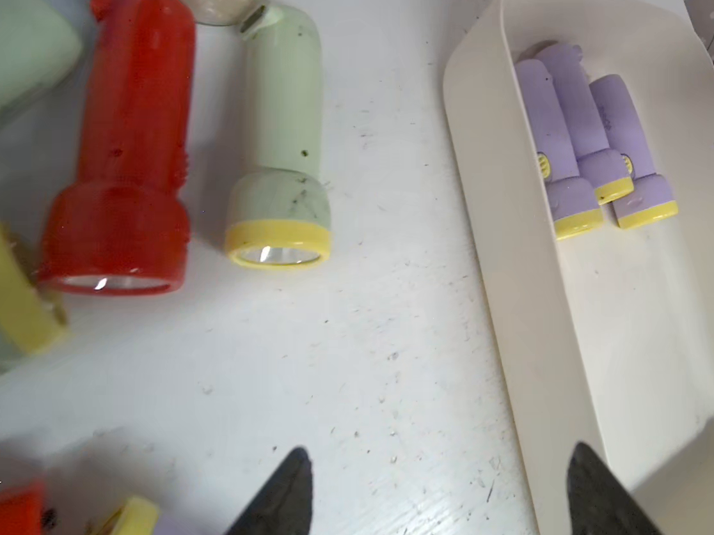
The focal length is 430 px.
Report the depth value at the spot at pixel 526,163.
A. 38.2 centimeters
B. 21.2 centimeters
B
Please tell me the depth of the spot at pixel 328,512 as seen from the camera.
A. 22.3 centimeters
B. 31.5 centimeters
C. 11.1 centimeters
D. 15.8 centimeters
A
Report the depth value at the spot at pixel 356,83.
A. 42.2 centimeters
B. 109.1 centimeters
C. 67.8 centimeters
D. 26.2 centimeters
D
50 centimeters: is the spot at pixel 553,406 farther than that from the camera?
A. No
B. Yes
A
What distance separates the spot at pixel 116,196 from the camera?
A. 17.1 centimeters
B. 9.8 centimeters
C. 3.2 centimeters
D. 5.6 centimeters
A
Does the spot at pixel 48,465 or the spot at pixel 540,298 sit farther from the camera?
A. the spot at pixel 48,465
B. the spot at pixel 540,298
B
